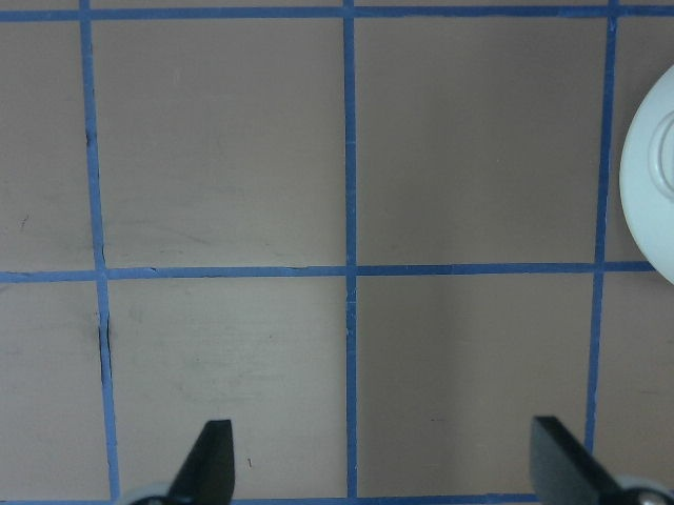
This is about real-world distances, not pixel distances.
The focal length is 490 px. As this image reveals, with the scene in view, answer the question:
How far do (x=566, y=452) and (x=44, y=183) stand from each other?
48.9 centimetres

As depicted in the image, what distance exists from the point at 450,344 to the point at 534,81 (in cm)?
26.1

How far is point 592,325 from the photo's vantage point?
0.479m

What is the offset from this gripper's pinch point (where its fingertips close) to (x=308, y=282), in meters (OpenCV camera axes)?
(-0.044, -0.029, 0.311)

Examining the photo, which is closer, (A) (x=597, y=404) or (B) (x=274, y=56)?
(B) (x=274, y=56)

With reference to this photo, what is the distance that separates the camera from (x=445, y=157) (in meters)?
0.459

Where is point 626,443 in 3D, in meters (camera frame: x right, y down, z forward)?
(0.289, 0.195, 0.493)

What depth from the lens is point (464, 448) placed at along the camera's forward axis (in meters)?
0.492

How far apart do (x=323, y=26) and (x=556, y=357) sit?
1.271 feet

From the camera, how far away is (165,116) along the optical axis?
45.2 cm

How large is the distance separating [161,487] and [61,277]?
0.767 feet

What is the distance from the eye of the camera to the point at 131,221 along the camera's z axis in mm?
463

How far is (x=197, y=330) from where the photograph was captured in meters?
0.475

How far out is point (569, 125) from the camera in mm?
456

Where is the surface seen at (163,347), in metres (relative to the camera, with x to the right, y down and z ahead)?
(-0.174, 0.094, 0.477)

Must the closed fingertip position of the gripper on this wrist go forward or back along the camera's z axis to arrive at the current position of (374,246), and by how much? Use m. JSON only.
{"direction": "forward", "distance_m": 0.307}

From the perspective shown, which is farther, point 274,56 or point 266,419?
point 266,419

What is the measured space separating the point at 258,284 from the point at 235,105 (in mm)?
169

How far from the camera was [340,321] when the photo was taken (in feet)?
1.561

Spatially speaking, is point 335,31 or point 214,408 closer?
point 335,31

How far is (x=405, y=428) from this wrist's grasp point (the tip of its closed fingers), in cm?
35.3

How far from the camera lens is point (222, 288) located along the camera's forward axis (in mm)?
471

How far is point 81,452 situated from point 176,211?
0.867 feet

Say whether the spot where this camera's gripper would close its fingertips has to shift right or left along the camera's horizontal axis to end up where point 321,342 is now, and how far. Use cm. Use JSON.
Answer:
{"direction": "left", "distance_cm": 3.1}

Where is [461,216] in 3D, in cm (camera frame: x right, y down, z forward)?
(11.5, -3.4, 46.5)
